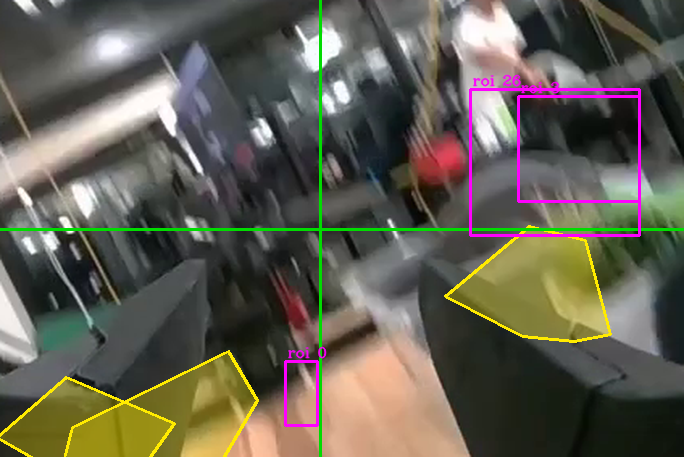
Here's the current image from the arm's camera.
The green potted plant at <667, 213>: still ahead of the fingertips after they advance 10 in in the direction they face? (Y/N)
N.
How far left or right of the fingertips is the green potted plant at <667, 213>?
9.2 in right.
